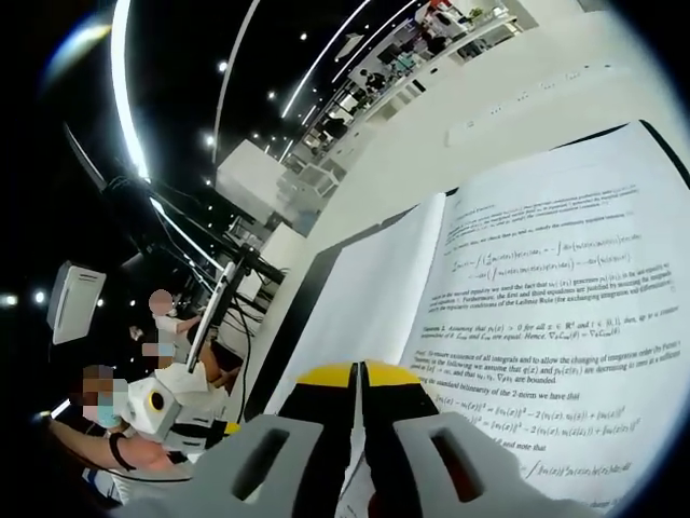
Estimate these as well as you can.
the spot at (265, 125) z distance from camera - 402.1 cm
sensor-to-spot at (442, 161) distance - 26.0 cm
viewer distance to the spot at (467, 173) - 20.2 cm
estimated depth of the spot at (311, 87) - 388.1 cm
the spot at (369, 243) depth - 29.1 cm
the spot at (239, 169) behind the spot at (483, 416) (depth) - 377.1 cm
